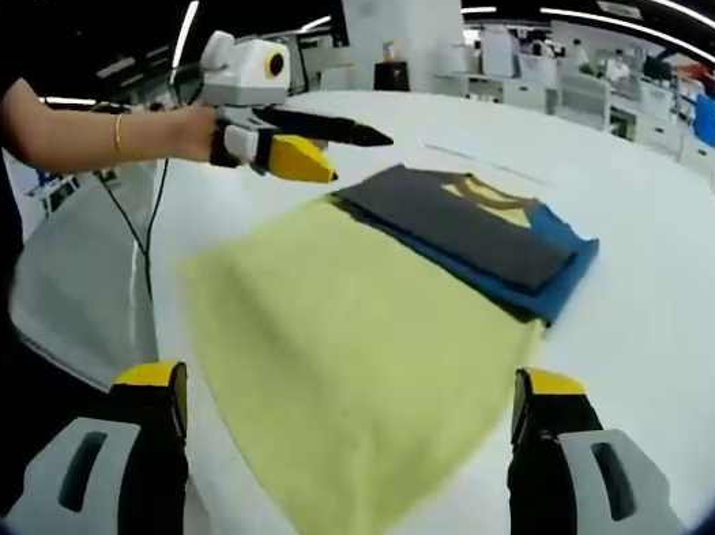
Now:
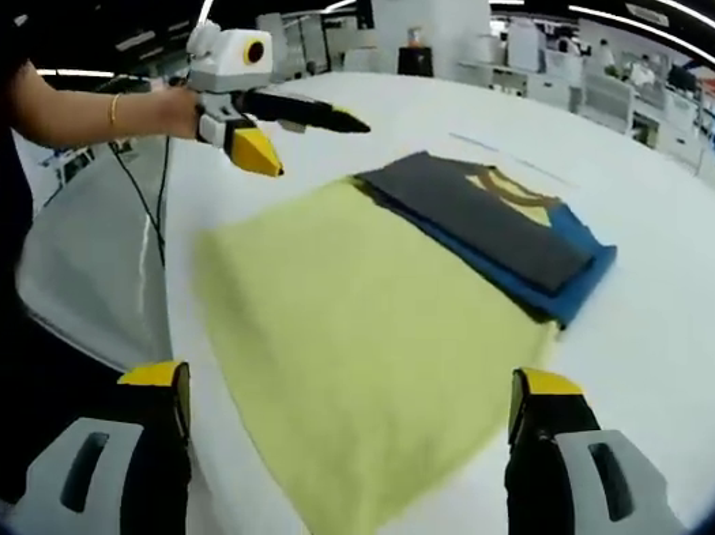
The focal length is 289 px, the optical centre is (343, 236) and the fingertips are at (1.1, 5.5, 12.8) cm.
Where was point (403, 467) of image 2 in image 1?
[399, 473]
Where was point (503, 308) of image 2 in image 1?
[485, 310]
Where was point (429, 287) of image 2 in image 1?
[410, 296]
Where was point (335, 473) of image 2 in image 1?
[329, 484]
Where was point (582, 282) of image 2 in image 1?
[564, 279]
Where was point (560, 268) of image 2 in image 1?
[540, 268]
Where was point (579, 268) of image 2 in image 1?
[560, 266]
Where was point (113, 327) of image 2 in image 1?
[103, 350]
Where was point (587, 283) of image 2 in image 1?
[570, 280]
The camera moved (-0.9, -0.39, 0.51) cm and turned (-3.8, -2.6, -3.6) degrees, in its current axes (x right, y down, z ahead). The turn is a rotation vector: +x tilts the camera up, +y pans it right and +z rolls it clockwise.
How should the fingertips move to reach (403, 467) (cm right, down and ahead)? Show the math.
Same point in image 1: (399, 473)
Lens distortion: too large to triangulate
Estimated depth ≈ 13.5 cm
Right of the camera ≈ 3.7 cm
Down from the camera ≈ 14.5 cm
From the fingertips = (right, down, depth) − fingertips = (3.7, 14.5, 13.5) − (1.1, 5.5, 12.8) = (2.6, 9.0, 0.7) cm
Between the fingers? no
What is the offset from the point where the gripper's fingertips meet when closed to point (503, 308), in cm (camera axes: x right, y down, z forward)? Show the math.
Same point in image 1: (485, 310)
Lens distortion: too large to triangulate
Estimated depth ≈ 21.9 cm
Right of the camera ≈ 13.9 cm
Down from the camera ≈ 6.3 cm
From the fingertips = (right, down, depth) − fingertips = (13.9, 6.3, 21.9) − (1.1, 5.5, 12.8) = (12.8, 0.8, 9.1) cm
Between the fingers? no
